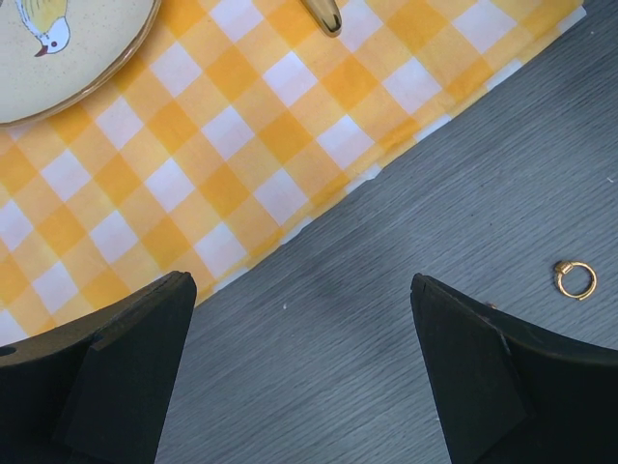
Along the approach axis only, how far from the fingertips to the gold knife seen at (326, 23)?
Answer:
15.8 centimetres
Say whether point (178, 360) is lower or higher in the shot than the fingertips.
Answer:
lower
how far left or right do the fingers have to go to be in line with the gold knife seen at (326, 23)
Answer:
right by 1.5 centimetres
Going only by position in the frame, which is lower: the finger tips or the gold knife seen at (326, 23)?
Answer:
the finger tips
